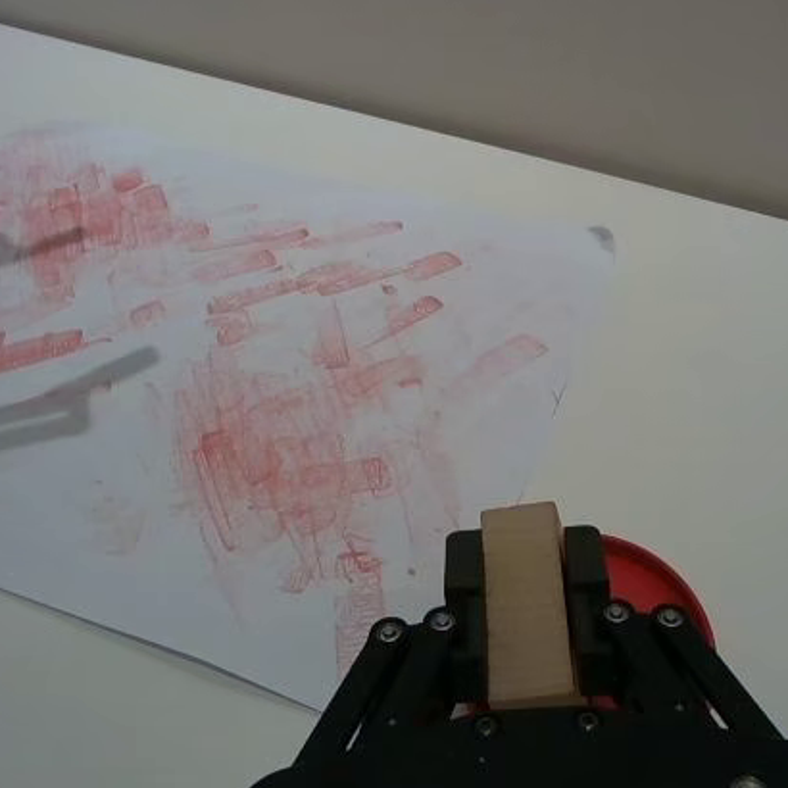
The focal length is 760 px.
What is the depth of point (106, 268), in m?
0.297
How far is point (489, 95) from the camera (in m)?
0.351
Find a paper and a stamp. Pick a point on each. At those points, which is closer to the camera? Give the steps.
Paper: pixel (273, 337), depth: about 27.3 cm
Stamp: pixel (525, 612), depth: about 15.4 cm
Compare the depths: 15.4 < 27.3
Closer to the camera: stamp
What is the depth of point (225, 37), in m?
0.391
